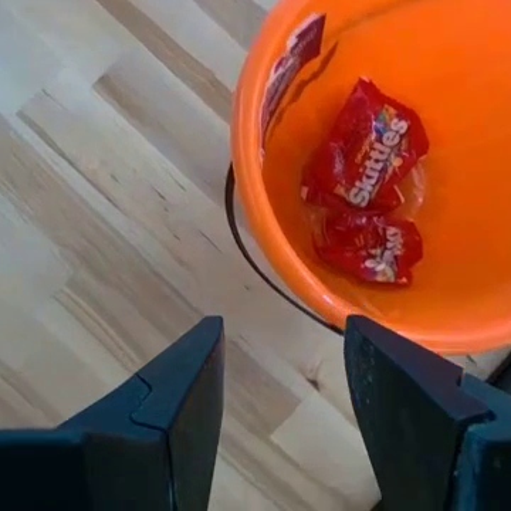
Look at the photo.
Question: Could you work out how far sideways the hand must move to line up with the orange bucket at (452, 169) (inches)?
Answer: Right 4.5 in

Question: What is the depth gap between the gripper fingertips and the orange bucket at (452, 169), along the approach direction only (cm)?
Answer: 18.8 cm

